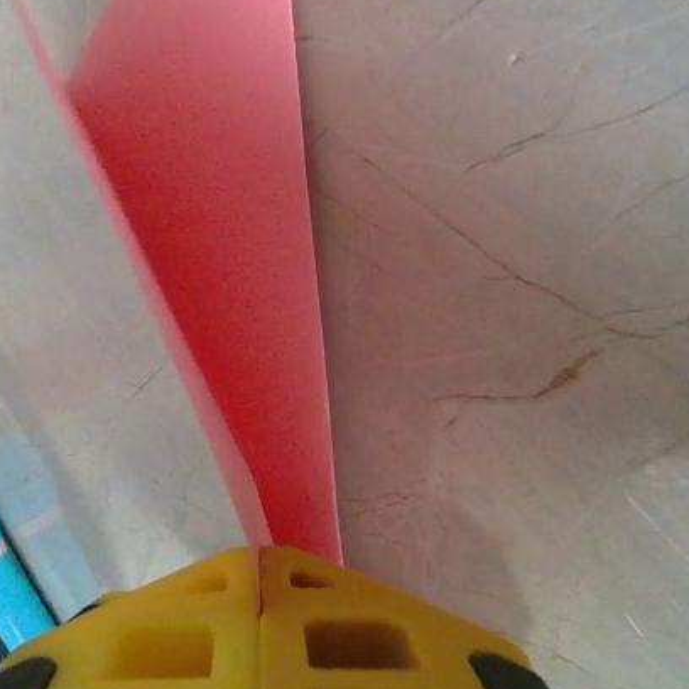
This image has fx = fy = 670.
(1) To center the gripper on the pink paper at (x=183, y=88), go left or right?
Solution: Left
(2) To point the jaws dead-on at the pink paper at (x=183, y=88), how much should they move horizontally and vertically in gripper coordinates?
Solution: 14 millimetres to the left / 60 millimetres up
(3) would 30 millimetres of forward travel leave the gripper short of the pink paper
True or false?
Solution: True
